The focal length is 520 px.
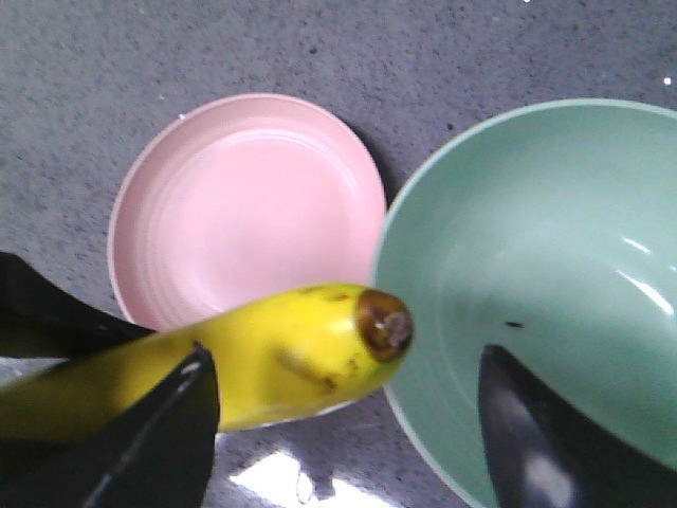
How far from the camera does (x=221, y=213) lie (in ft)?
1.230

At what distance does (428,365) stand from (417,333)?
17 millimetres

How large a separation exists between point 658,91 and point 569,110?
0.449ft

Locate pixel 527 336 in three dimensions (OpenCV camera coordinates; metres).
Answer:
(0.107, 0.054, 0.300)

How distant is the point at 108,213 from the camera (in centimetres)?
39.9

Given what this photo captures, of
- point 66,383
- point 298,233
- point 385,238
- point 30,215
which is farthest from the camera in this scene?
point 30,215

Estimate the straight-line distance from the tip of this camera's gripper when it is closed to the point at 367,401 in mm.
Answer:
207

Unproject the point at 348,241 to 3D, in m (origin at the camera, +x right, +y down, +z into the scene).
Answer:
(0.004, -0.001, 0.343)

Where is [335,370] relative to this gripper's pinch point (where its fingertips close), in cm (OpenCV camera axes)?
(-0.2, 0.1, 1.6)

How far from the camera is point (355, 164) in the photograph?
34.8cm

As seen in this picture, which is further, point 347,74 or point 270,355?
point 347,74

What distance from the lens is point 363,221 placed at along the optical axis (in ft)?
1.111

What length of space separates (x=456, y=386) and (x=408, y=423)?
73mm

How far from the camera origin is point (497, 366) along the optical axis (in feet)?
0.333

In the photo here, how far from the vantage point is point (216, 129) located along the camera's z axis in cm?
39.0

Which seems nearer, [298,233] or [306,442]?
[306,442]

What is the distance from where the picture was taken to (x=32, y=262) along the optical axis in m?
0.397

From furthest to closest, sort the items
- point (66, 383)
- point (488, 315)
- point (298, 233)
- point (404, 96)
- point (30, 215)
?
point (30, 215) → point (404, 96) → point (298, 233) → point (488, 315) → point (66, 383)

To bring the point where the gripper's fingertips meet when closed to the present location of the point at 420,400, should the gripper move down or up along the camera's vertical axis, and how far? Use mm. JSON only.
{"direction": "down", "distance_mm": 41}

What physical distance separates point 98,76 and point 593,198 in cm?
40.1

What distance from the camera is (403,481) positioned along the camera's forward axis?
0.967ft

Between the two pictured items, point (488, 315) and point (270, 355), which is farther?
point (488, 315)

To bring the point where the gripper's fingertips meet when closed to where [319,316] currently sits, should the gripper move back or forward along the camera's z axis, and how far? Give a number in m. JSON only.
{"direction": "forward", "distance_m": 0.020}

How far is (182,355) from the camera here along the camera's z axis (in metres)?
0.167

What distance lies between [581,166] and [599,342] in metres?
0.099

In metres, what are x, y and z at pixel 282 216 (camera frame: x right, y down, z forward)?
(-0.042, -0.019, 0.364)

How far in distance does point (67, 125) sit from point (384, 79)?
0.879 feet
